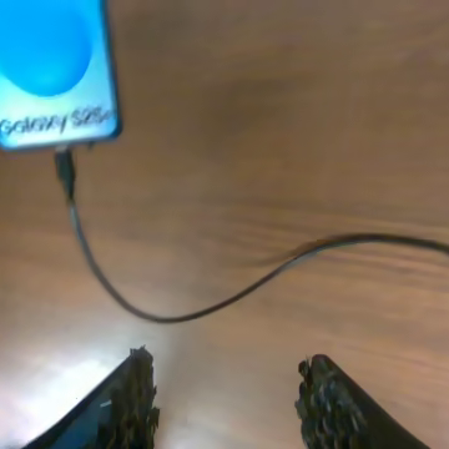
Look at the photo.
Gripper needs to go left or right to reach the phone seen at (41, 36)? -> Left
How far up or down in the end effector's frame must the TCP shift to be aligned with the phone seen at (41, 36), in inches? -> 2.9 inches up
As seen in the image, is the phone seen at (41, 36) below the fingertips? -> No
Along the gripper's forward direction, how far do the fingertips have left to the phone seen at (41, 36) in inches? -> 6.7 inches
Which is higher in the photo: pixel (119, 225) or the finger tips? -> Pixel (119, 225)
